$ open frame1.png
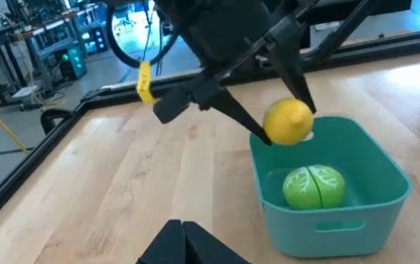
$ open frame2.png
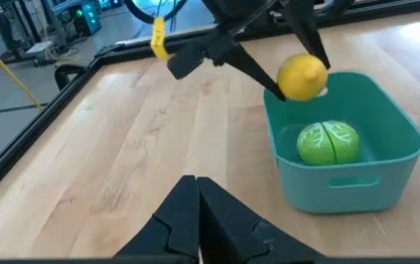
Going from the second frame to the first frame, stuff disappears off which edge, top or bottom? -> Bottom.
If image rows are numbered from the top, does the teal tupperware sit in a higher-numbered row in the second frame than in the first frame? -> No.
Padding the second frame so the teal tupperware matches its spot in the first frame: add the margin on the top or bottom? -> Top.
